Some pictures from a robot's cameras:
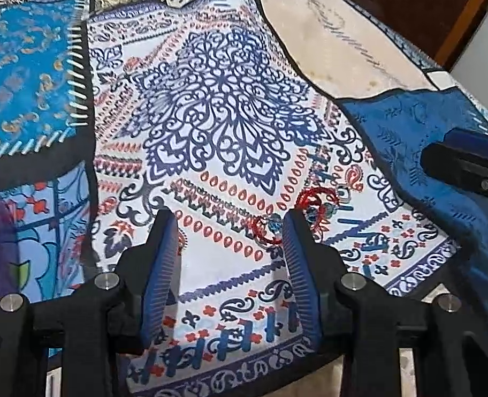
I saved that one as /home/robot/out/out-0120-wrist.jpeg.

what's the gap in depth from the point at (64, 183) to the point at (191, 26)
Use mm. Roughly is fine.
Approximately 49mm.
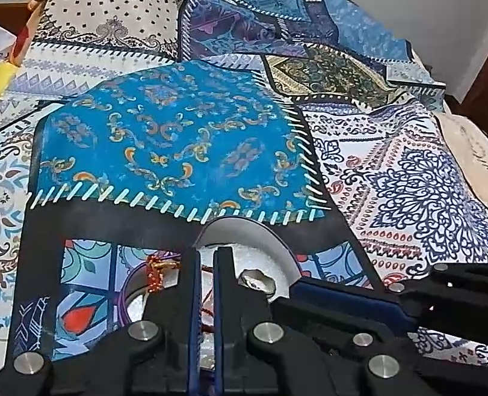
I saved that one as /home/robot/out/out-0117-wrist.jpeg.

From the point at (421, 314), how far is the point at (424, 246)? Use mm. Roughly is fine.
My estimate is 101mm.
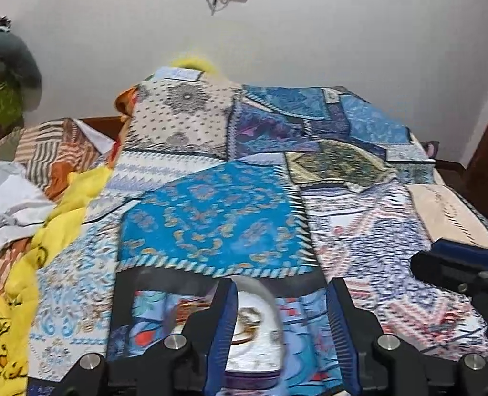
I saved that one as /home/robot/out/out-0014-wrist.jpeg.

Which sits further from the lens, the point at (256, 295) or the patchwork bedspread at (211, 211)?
It would be the patchwork bedspread at (211, 211).
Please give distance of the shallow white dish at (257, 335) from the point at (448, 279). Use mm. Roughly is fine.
Close to 155mm.
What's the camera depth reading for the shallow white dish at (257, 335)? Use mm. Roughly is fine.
That's 219mm.
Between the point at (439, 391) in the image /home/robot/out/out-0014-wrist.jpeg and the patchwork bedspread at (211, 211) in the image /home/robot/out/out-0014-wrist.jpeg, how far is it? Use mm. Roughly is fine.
I get 324mm.
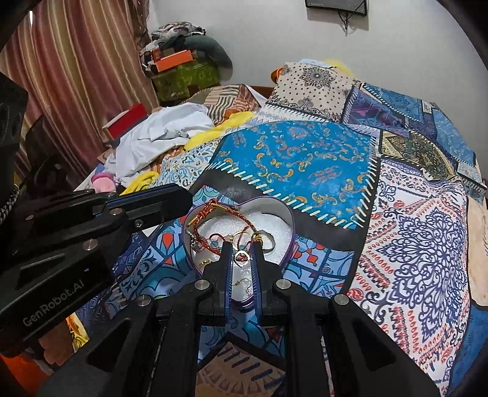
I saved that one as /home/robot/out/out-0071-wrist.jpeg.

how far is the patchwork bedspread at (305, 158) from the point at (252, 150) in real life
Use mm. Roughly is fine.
approx 72mm
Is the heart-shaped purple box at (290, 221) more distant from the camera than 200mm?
No
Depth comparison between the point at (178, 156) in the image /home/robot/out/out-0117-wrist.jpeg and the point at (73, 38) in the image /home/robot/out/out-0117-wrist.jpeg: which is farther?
I think the point at (73, 38) in the image /home/robot/out/out-0117-wrist.jpeg.
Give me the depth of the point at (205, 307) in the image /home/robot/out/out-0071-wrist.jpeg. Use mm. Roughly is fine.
Its depth is about 68mm.
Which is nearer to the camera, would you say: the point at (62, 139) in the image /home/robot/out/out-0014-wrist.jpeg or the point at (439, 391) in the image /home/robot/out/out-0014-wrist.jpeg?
The point at (439, 391) in the image /home/robot/out/out-0014-wrist.jpeg is closest.
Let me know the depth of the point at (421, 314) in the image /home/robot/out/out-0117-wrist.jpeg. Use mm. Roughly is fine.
It's about 135mm away.
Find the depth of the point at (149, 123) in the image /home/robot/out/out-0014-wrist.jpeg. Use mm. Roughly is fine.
Close to 597mm.
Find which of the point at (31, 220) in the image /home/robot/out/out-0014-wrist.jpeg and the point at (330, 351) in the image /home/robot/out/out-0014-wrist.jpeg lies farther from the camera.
The point at (31, 220) in the image /home/robot/out/out-0014-wrist.jpeg is deeper.
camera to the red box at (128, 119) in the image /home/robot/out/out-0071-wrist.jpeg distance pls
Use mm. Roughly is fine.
The red box at (128, 119) in the image /home/robot/out/out-0071-wrist.jpeg sits about 892mm away.
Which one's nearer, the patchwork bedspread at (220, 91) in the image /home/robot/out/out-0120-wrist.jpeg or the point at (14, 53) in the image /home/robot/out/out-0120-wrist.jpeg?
The patchwork bedspread at (220, 91) in the image /home/robot/out/out-0120-wrist.jpeg is closer to the camera.
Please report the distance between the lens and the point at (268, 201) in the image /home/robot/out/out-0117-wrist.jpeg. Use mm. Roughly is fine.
Looks like 279mm.
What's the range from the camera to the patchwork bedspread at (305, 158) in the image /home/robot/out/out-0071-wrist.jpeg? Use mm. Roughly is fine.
238mm or so.
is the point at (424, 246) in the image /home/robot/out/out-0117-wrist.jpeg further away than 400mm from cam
No
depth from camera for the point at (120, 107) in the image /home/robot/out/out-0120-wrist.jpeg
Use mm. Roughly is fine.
Estimated at 206mm.
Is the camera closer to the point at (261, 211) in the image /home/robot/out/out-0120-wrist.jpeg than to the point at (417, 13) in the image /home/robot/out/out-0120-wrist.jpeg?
Yes
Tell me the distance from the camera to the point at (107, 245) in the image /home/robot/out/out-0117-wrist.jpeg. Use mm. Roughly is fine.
The camera is 200mm from the point at (107, 245) in the image /home/robot/out/out-0117-wrist.jpeg.
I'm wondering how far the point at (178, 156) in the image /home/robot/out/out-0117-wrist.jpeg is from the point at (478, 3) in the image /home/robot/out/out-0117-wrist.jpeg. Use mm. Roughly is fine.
Approximately 2210mm.
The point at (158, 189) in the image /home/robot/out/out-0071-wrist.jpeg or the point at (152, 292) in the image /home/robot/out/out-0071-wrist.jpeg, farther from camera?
The point at (152, 292) in the image /home/robot/out/out-0071-wrist.jpeg sits farther back.
